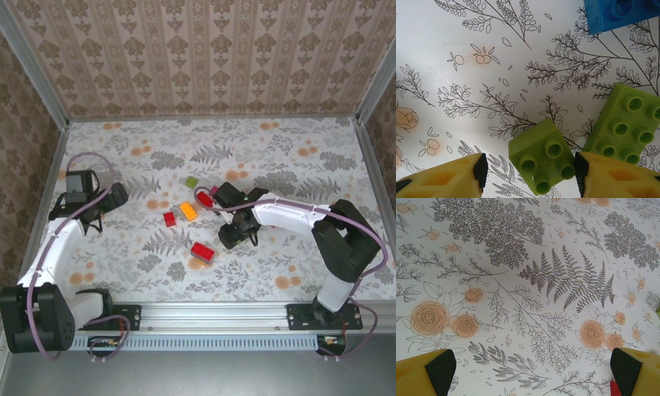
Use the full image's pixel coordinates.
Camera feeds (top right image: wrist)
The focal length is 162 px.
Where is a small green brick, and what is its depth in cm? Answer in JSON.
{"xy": [542, 161], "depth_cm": 9.4}
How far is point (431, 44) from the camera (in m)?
0.09
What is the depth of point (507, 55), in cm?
9.5
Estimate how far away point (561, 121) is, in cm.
10.7
